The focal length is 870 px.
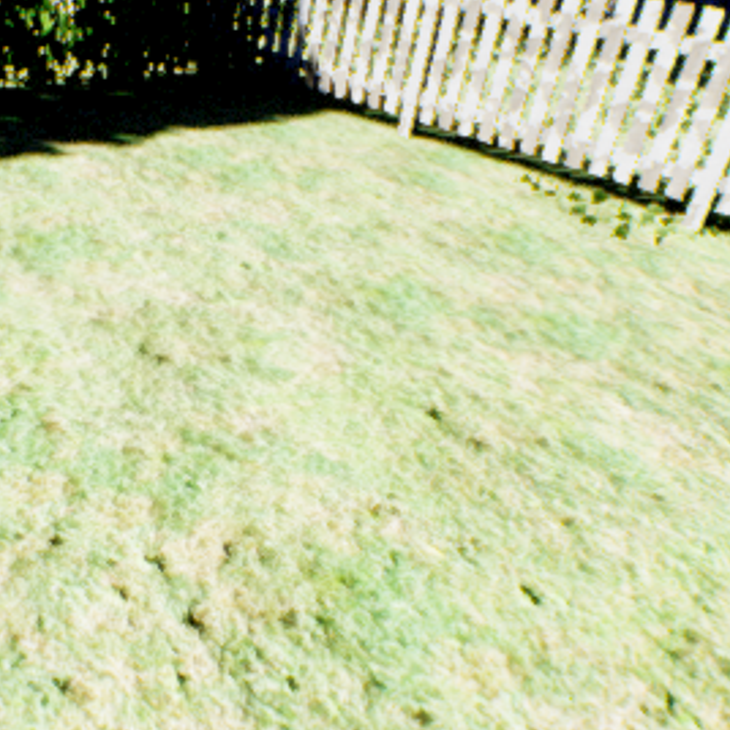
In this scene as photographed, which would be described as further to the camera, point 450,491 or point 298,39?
point 298,39

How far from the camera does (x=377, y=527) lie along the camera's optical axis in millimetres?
3074

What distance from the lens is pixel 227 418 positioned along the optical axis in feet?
11.4

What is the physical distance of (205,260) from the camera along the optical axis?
15.9 feet

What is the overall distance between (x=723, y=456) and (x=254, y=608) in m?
2.31

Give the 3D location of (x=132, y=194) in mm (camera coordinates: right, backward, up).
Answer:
(-1559, -5595, 1122)

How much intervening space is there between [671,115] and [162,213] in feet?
12.3

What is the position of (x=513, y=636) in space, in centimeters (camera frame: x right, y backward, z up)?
(42, -276, -82)

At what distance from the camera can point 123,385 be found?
11.6 ft

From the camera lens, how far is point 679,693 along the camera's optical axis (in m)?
2.72

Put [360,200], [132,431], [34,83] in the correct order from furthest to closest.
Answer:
[34,83] > [360,200] > [132,431]

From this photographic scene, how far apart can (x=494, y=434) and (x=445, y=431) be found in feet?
0.69

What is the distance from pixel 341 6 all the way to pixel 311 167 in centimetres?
217

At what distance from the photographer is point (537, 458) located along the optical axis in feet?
12.1

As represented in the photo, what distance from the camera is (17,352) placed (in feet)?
11.7

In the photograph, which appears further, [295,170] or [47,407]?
[295,170]

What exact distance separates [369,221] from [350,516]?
125 inches

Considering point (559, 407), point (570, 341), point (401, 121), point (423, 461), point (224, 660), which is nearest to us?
point (224, 660)

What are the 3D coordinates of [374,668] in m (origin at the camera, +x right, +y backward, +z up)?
(0.01, -2.50, -0.86)

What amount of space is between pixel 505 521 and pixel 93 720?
1683mm

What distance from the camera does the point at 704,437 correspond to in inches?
163

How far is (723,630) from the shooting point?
119 inches

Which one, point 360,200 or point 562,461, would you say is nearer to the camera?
point 562,461
